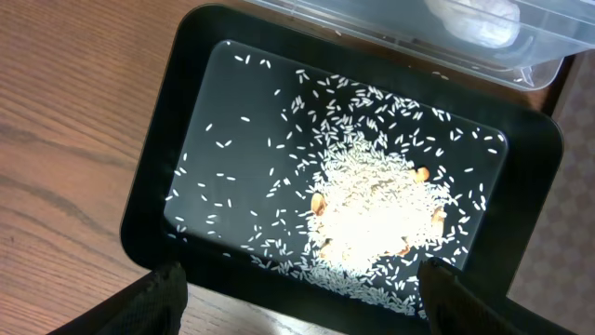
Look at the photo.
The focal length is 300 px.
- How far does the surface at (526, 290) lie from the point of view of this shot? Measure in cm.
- Roughly 24.7 cm from the viewpoint.
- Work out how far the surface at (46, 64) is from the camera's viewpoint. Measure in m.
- Roughly 0.243 m.
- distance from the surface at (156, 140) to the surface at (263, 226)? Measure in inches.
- Straight line: 4.1 in.
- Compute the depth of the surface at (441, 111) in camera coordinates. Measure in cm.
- The surface at (441, 111) sits about 23.8 cm away.
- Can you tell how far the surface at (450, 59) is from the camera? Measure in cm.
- 22.8 cm.
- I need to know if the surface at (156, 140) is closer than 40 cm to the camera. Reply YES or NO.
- YES
